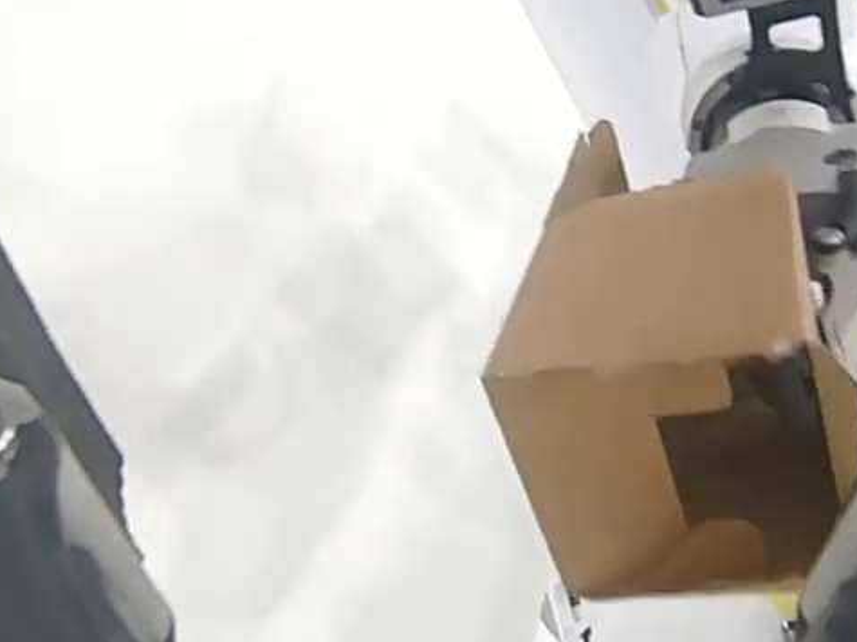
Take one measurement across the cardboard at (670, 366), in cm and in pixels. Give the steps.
True size: about 11.7 cm
Opposite edges: (661, 189), (682, 592)
Apparent size = sqrt((682 - 661)^2 + (592 - 189)^2) = 404 px
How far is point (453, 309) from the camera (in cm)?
53.3
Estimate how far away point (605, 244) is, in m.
0.259
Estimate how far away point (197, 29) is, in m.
0.414
